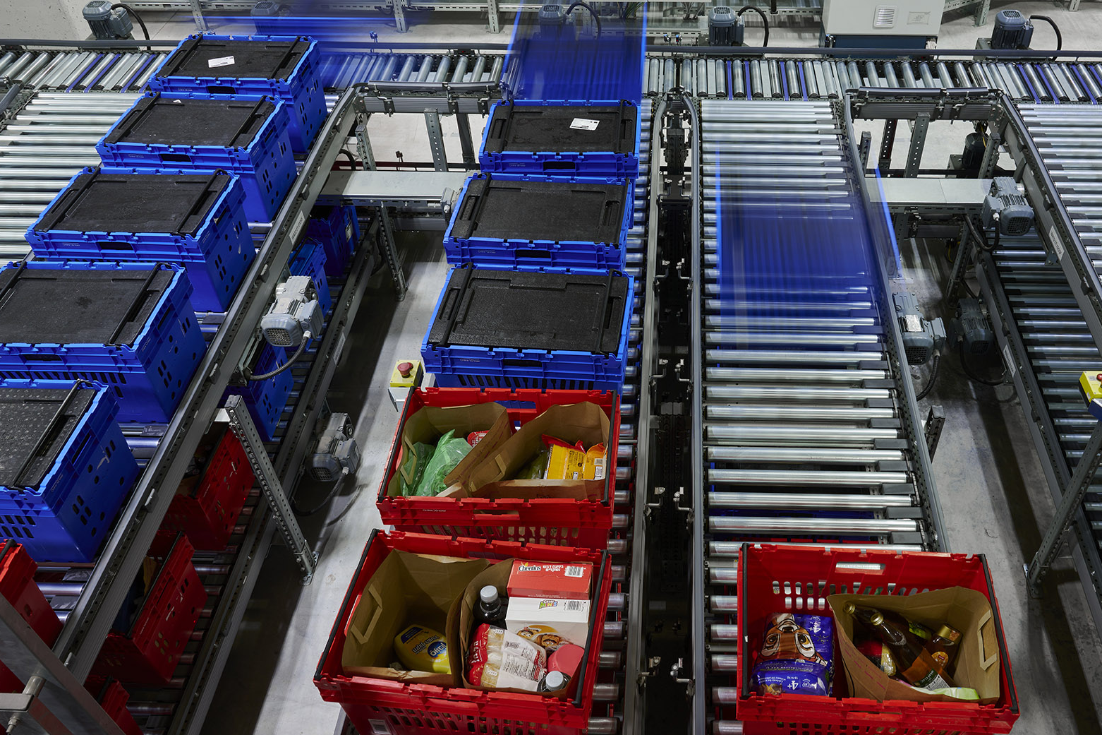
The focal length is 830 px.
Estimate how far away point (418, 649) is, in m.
3.30
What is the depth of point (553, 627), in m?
3.10
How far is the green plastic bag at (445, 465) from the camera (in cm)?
365.2
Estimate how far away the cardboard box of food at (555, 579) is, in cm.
320.1
